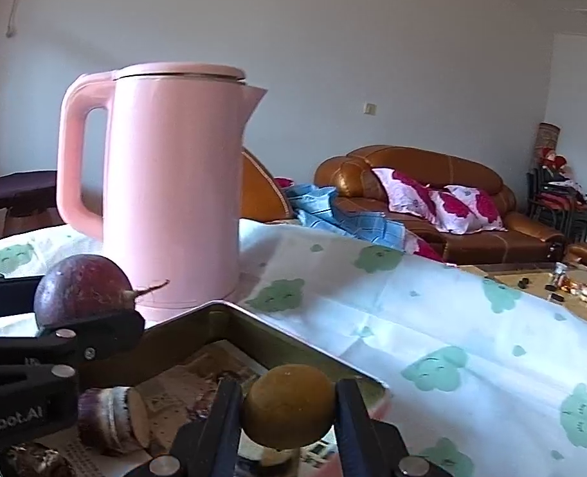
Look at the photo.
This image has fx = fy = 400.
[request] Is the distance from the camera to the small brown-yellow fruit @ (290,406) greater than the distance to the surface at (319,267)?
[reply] No.
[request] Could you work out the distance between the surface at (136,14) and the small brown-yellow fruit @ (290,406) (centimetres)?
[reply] The surface at (136,14) and the small brown-yellow fruit @ (290,406) sit about 251.5 centimetres from each other.
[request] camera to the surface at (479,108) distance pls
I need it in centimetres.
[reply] The surface at (479,108) lies at roughly 331.0 centimetres from the camera.
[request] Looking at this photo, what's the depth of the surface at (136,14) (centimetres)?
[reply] From the lens, the surface at (136,14) is about 196.2 centimetres away.
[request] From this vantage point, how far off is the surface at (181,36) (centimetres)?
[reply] Along the camera's viewing axis, the surface at (181,36) is 213.0 centimetres out.
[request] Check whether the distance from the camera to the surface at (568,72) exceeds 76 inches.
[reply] Yes.
